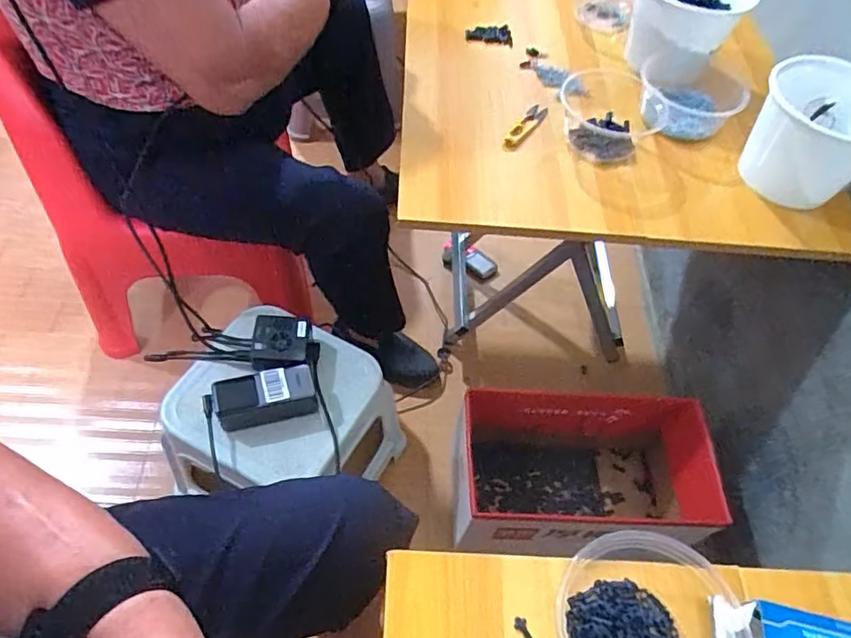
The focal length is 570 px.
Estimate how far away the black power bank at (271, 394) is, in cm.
77.3
